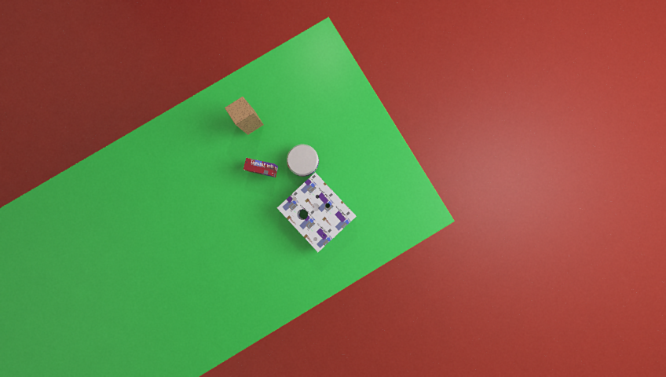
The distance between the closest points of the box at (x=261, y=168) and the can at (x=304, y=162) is 0.03 meters.
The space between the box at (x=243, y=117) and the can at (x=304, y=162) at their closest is 0.11 meters.
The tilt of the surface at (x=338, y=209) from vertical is 90°.
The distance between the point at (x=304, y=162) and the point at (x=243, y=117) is 0.19 meters.
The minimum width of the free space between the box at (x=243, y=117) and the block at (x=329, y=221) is 0.20 meters.
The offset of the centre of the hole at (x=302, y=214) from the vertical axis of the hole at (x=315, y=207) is 0.04 meters.
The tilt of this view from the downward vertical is 3°.
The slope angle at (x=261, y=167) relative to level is 0°.
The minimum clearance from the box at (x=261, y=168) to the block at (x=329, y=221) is 0.07 meters.
